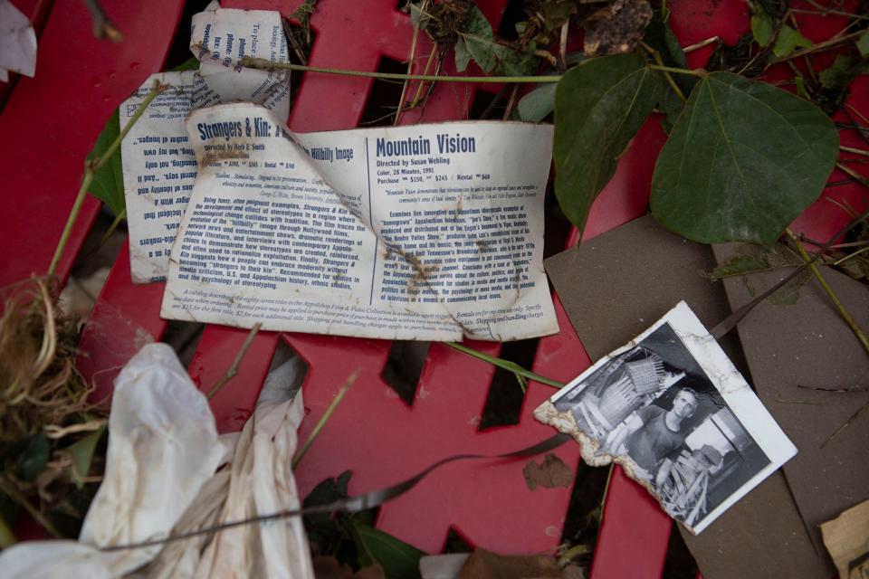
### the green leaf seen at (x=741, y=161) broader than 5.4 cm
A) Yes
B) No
A

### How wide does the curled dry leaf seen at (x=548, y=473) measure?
1.5 cm

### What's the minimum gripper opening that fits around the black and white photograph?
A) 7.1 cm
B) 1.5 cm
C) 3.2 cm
A

